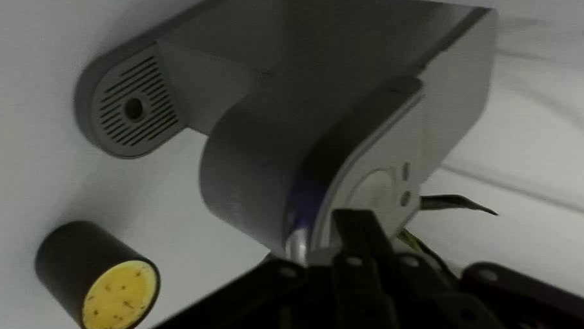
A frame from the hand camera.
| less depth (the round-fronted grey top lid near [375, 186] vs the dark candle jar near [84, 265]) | round-fronted grey top lid |
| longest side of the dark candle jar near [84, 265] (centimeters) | 12.4 |
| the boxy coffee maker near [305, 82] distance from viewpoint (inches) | 14.4 |
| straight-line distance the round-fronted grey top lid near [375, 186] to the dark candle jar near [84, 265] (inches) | 10.8 |
